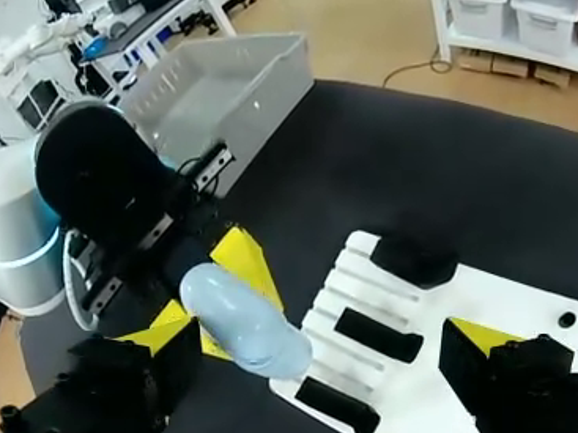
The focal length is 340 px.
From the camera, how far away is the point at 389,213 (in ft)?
0.970

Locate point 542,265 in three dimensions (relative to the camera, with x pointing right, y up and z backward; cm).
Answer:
(20.0, -4.1, -20.7)

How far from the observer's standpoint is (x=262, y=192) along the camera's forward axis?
376mm

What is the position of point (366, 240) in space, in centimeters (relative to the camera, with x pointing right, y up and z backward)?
(6.6, -2.1, -28.2)

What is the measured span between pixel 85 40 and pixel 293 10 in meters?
1.736

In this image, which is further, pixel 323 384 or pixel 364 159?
pixel 364 159

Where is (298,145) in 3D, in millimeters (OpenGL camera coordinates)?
(10, 84, -392)

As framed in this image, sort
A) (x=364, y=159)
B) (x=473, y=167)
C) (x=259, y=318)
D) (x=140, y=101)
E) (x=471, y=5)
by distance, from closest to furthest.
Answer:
(x=259, y=318)
(x=473, y=167)
(x=364, y=159)
(x=140, y=101)
(x=471, y=5)

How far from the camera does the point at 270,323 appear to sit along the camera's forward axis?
0.373ft

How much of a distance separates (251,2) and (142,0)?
2.024 metres

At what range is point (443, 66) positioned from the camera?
142.1 cm

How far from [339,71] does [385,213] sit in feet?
5.441

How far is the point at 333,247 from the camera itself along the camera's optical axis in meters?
0.302

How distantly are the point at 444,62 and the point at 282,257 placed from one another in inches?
62.93

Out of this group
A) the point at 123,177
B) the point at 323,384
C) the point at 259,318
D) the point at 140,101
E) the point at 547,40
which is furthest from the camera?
the point at 547,40

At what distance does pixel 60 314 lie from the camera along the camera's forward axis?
434 millimetres

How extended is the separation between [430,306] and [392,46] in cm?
184.0

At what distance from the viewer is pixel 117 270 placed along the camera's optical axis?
175mm

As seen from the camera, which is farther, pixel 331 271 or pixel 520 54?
pixel 520 54

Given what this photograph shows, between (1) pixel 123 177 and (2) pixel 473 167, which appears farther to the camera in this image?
(2) pixel 473 167

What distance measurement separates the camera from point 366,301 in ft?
0.838

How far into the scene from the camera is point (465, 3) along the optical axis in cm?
109.6

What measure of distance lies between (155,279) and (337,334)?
14.7cm
